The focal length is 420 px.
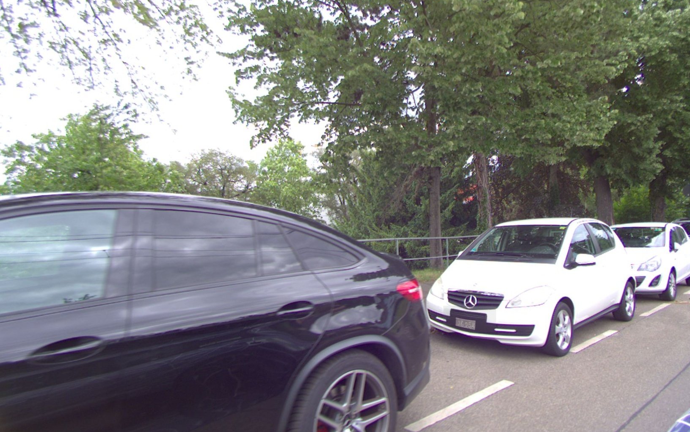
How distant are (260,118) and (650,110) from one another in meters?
14.7

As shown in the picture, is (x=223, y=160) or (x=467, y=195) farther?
(x=223, y=160)

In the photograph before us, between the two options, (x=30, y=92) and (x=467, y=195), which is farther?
(x=467, y=195)

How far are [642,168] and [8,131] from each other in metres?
21.8

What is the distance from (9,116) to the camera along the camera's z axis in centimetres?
940

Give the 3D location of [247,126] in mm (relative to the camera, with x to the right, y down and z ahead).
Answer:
(-2832, -2516, 12264)

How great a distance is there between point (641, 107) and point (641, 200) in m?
16.2

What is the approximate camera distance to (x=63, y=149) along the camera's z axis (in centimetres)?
1615

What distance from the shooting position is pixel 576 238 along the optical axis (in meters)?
5.38

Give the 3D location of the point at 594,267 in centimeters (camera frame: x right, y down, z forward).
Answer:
(331, 66, 551)

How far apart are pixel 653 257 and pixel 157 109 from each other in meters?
10.6

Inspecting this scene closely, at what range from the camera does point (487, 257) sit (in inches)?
224

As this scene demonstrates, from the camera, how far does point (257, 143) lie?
10848mm

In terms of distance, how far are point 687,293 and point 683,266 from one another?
21.4 inches

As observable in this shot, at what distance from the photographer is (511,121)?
8918 millimetres

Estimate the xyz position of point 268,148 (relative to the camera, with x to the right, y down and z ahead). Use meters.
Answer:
(-9.12, -7.76, 50.28)

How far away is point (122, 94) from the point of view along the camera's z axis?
6.12 metres

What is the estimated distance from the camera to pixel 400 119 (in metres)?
7.99

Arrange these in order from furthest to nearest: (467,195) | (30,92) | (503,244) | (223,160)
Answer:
(223,160)
(467,195)
(30,92)
(503,244)

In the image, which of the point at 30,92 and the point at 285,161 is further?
the point at 285,161

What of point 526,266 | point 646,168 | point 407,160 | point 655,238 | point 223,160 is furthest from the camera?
point 223,160

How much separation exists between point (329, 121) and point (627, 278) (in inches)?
310

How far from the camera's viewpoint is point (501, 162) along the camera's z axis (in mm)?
31719
